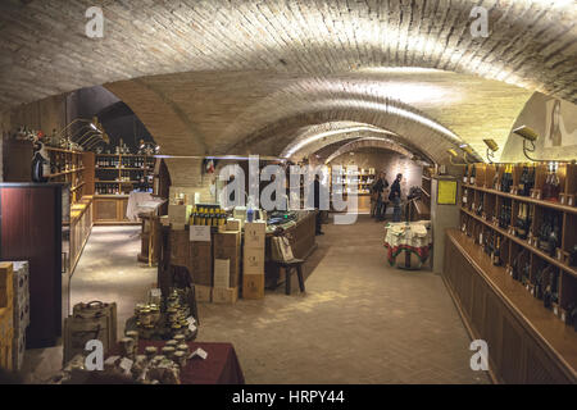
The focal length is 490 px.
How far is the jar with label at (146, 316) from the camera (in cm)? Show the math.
Opposite edges: (146, 306), (146, 325)
Physical size ≈ 14.0 cm
Apparent size = 325 - 306 = 19 px
Depth = focal length × physical size / apparent size = 490 × 14.0 / 19 = 361.1 cm
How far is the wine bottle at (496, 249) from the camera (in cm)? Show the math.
Opposite edges: (497, 237), (496, 265)
Physical size ≈ 32.2 cm
Apparent size = √((497 - 496)² + (265 - 237)²) = 28 px
Depth = focal length × physical size / apparent size = 490 × 32.2 / 28 = 563.5 cm
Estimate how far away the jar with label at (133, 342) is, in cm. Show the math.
Opposite edges: (130, 330), (133, 354)
Physical size ≈ 15.8 cm
Apparent size = √((133 - 130)² + (354 - 330)²) = 24 px
Depth = focal length × physical size / apparent size = 490 × 15.8 / 24 = 322.6 cm
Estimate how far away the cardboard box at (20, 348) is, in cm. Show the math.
Opposite edges: (19, 330), (16, 370)
Physical size ≈ 35.8 cm
Apparent size = √((19 - 16)² + (370 - 330)²) = 40 px
Depth = focal length × physical size / apparent size = 490 × 35.8 / 40 = 438.6 cm
